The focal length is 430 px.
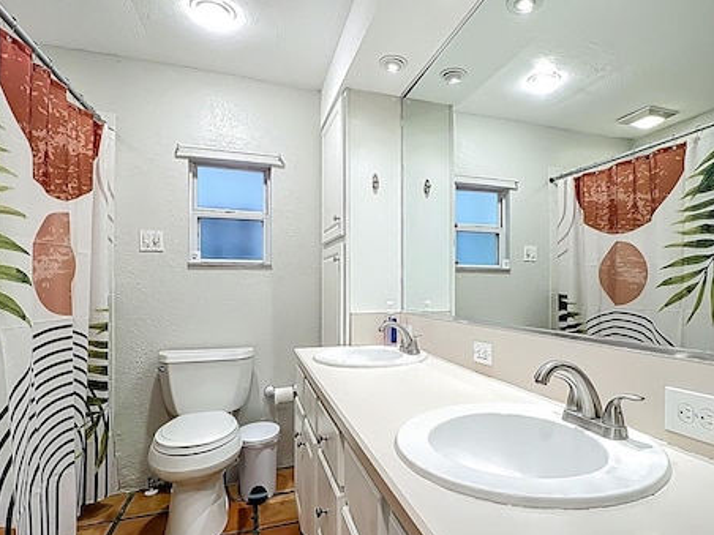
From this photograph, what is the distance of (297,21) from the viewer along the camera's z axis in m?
2.05

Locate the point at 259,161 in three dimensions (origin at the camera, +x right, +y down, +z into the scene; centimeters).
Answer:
(-52, -59, 258)

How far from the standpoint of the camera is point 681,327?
2.58 ft

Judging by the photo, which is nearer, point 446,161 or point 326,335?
point 446,161

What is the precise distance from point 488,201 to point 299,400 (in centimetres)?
108

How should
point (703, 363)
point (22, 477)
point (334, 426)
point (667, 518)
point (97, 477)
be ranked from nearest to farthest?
point (667, 518) → point (703, 363) → point (334, 426) → point (22, 477) → point (97, 477)

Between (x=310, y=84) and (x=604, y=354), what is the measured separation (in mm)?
2278

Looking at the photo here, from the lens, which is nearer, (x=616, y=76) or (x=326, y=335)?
(x=616, y=76)

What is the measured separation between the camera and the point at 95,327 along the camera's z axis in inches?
84.7

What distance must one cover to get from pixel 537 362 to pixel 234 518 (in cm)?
170

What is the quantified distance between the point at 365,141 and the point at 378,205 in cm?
31

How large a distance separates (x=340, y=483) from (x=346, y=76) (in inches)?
67.0

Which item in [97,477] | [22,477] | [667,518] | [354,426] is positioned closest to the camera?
[667,518]

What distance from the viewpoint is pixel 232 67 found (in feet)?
8.16

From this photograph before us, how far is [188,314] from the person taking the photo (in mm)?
2464

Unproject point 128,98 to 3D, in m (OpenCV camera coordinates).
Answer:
(-1.15, -0.86, 2.46)

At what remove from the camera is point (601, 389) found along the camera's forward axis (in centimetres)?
87

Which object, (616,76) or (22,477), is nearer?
(616,76)

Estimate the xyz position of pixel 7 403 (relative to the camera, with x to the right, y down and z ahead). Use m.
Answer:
(-1.02, 0.41, 1.41)

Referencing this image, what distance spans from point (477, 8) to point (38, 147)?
157 centimetres

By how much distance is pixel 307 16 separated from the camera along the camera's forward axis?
6.60ft

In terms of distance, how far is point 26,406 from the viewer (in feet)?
4.99

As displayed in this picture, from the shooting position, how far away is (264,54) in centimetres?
234
